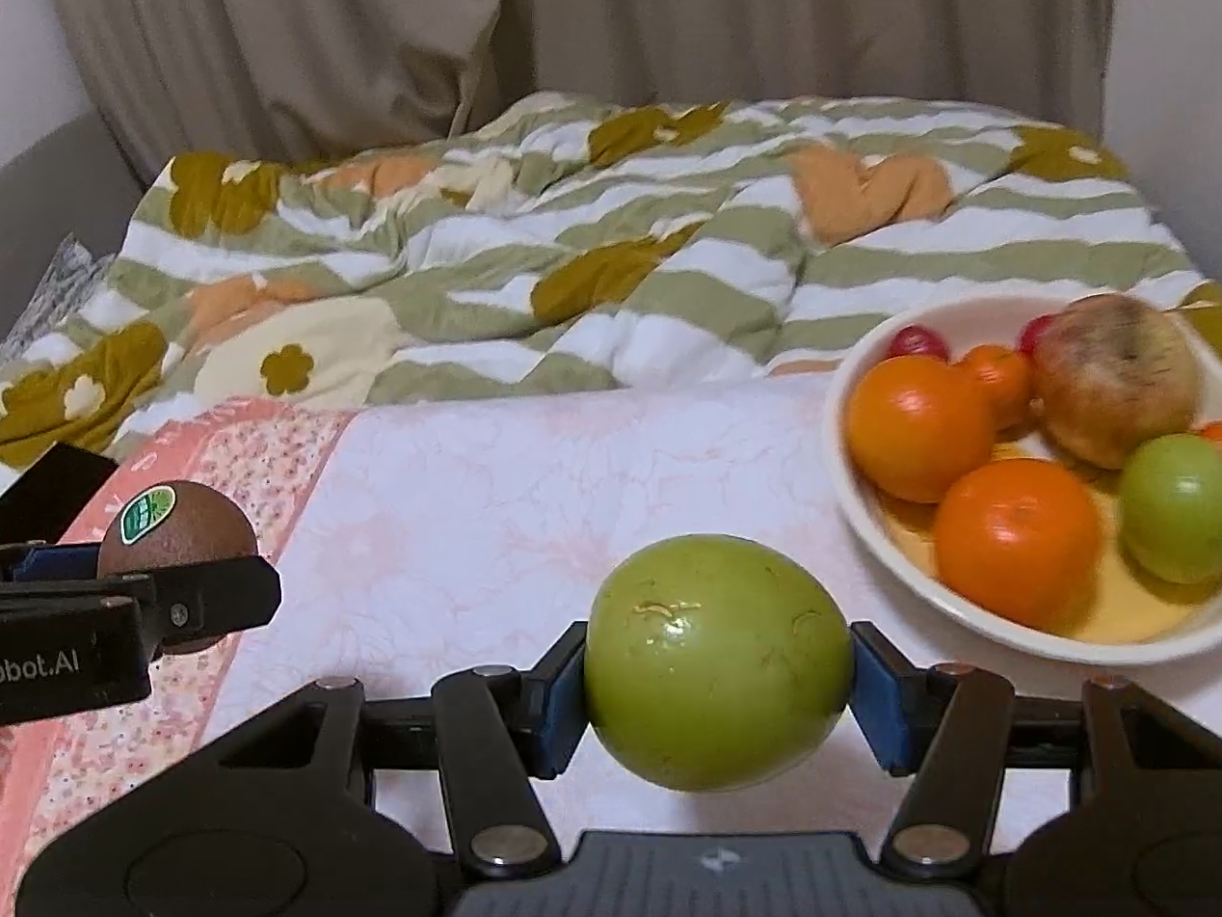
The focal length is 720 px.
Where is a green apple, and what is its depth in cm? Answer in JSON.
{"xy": [718, 660], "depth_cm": 10.9}
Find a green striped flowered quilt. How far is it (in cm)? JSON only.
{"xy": [631, 259], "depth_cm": 73.9}
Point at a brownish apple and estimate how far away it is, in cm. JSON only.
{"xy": [1118, 380], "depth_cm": 23.6}
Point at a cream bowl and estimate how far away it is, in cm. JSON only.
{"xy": [863, 510], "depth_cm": 23.7}
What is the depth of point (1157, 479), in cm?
21.6
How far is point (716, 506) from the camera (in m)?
0.29
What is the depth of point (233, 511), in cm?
16.1
